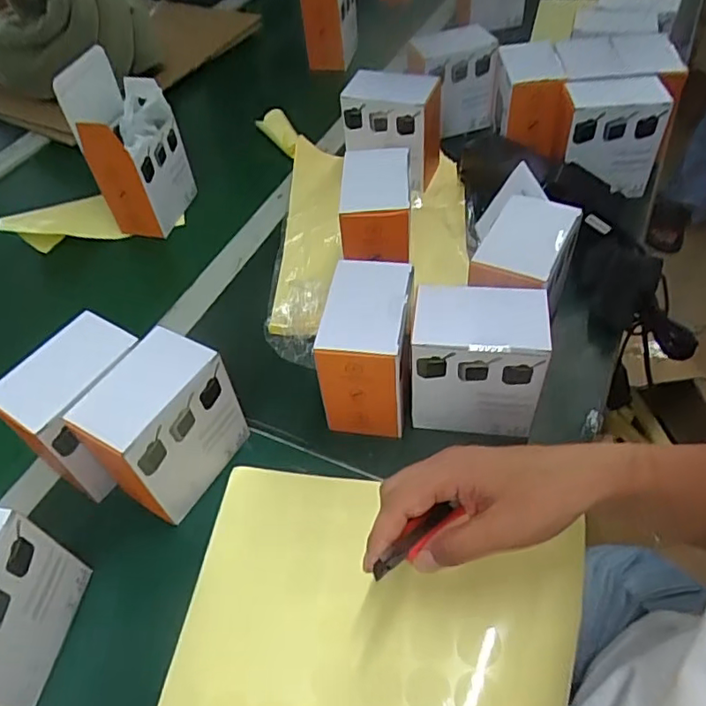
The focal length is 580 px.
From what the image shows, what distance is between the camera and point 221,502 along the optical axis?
0.464m

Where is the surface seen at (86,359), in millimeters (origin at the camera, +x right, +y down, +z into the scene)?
(-204, 5, 443)

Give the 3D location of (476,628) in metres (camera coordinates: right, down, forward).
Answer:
(0.083, 0.184, 0.386)

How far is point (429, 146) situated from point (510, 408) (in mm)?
344

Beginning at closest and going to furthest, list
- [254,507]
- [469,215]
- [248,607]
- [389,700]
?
[389,700], [248,607], [254,507], [469,215]

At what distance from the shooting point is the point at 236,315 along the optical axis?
61.7 cm

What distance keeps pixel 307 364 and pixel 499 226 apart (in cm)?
21.1

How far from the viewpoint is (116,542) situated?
443 millimetres

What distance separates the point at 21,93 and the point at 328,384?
0.791 metres

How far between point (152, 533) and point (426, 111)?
0.480 metres

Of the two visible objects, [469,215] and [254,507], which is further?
[469,215]

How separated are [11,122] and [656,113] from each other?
905mm

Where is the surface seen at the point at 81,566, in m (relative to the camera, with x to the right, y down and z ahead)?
(-0.199, 0.156, 0.423)

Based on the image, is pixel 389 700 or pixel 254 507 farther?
pixel 254 507

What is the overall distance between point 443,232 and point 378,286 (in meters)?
0.230

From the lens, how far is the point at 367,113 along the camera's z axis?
0.614 metres

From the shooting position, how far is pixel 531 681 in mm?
366

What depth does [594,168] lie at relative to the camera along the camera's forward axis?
621 mm

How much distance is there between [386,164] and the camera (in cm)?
55.2

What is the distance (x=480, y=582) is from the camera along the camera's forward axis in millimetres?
396

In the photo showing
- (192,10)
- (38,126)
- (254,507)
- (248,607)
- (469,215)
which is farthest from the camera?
(192,10)

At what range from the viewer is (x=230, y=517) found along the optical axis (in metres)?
0.457

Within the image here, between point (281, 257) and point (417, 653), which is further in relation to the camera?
point (281, 257)
